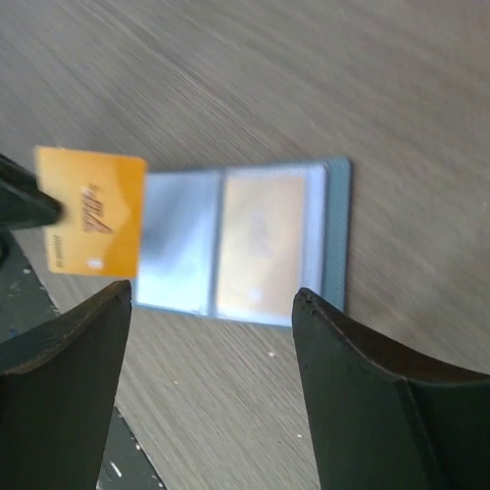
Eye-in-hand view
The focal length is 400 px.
Question: find the forward offset of the orange-tan card seen at <94, 240> from the fingertips along the tool axis
Answer: About 6.4 centimeters

Question: Does the direction the gripper faces take it within 3.3 centimeters of the orange-tan card seen at <94, 240>?
Answer: Nope

